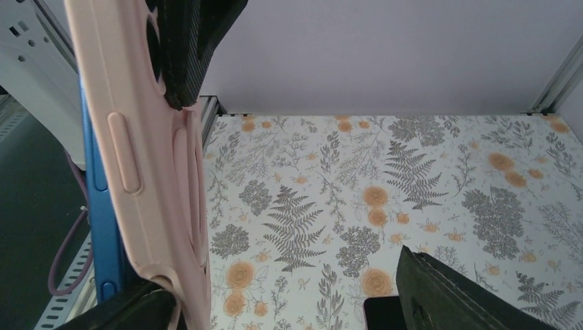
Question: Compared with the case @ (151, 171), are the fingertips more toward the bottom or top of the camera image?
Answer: bottom

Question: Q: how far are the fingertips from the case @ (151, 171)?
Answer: 5.6 centimetres

